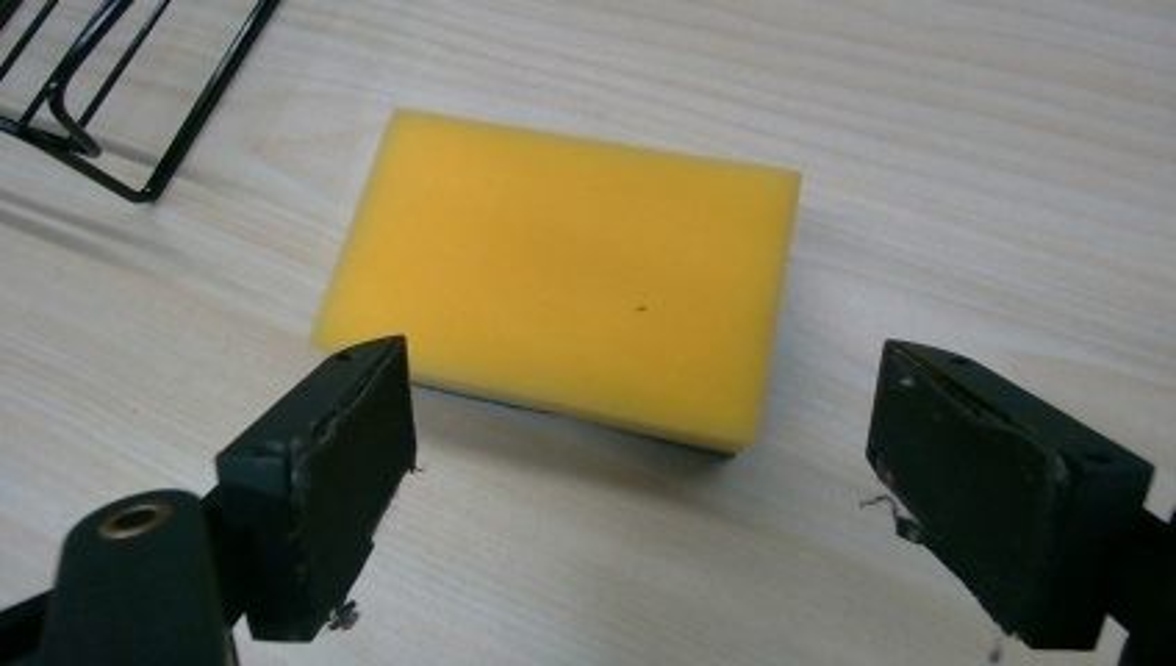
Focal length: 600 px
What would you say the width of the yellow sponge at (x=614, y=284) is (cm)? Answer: 6.8cm
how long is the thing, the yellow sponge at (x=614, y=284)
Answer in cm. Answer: 10.6cm
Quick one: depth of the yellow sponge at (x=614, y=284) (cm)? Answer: 14.3cm
